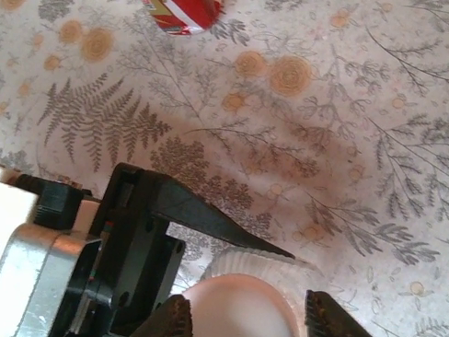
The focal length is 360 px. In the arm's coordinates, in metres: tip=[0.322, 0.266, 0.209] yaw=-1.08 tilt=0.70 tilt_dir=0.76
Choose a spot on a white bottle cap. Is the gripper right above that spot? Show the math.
White bottle cap: pixel (244, 335)
Spot straight below the gripper: (255, 307)
Error right in the picture ≈ -0.003 m
Error up in the picture ≈ -0.008 m
Picture right, in the arm's axes = (cos(yaw), sin(yaw)) = (cos(-1.08), sin(-1.08)) = (0.471, -0.882)
Picture up, in the arm's axes = (-sin(yaw), cos(yaw)) = (0.882, 0.471)
Move = error right × picture right + error up × picture up = -0.003 × (0.471, -0.882) + (-0.008) × (0.882, 0.471) = (-0.008, -0.001) m
New position = tip + move = (0.322, 0.266) + (-0.008, -0.001) = (0.314, 0.265) m
Distance to move = √((-0.008)² + (-0.001)²) = 0.008 m
Lined up (within 0.02 m)? 0.008 < 0.02, so yes
